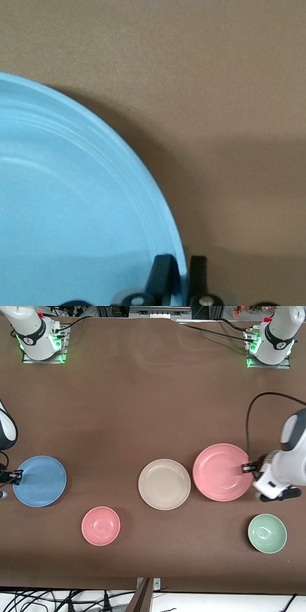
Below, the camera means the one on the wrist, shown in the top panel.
Find the depth of the sky blue plate at [27, 205]. Tell me briefly. Roughly 17.7 cm.
How far apart are the sky blue plate at [27, 205] and the surface at [159, 87] in real space, point to point? Tell me briefly. I'd say 8.7 cm.
How far is the surface at [76, 160] from me, looking through this camera? Tell me briefly. I'd say 16.8 cm.
What's the z-distance of the surface at [44, 159] from the camera? Tell me briefly. Around 17.1 cm.
